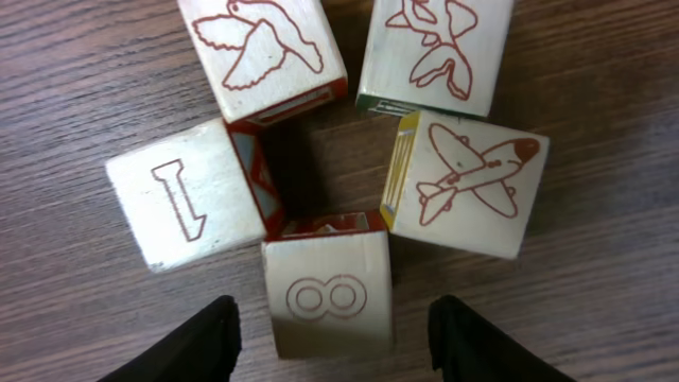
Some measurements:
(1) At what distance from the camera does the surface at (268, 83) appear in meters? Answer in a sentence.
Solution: From the viewpoint of this photo, the surface at (268, 83) is 0.075 m away.
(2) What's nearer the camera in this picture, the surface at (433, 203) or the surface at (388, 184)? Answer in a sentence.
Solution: Weighing the surface at (433, 203) against the surface at (388, 184) for camera distance, the nearer is the surface at (433, 203).
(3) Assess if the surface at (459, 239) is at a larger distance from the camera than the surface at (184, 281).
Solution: no
